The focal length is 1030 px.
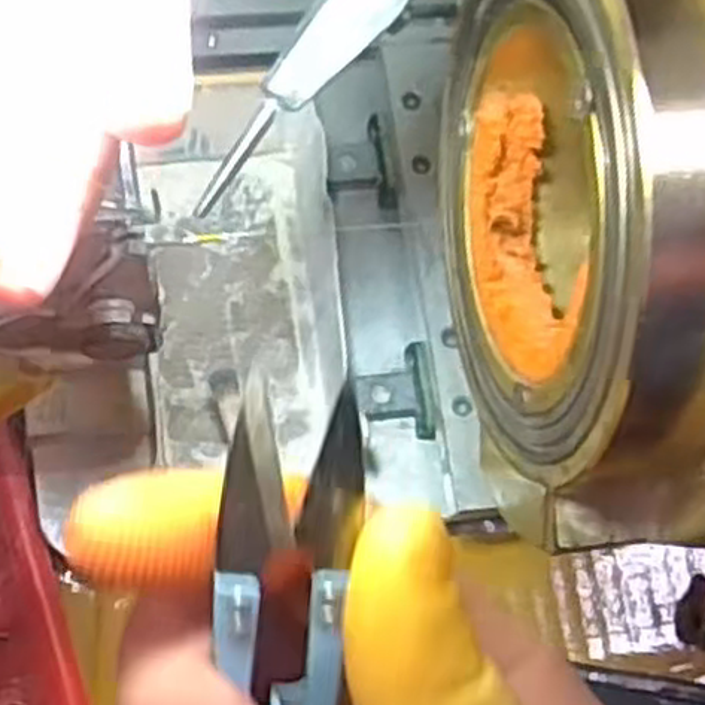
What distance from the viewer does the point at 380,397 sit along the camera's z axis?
0.303 metres

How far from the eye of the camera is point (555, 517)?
185mm

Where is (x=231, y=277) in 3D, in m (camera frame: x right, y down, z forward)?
(-0.036, -0.021, 0.309)

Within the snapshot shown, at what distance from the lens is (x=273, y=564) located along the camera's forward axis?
15.7 centimetres

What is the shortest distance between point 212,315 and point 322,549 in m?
0.157

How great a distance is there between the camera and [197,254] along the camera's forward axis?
308mm

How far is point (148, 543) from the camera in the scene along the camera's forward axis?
14.9 centimetres

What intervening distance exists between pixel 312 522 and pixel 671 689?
196mm

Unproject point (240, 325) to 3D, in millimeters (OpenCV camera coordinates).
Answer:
(-33, -7, 305)

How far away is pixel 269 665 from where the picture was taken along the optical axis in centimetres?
17.2

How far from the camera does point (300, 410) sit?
0.300 m

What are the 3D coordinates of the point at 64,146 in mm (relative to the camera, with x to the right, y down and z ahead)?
(-35, -24, 128)

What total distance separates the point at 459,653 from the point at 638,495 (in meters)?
0.056

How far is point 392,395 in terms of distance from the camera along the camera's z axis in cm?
30.2

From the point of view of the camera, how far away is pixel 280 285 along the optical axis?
31.1cm
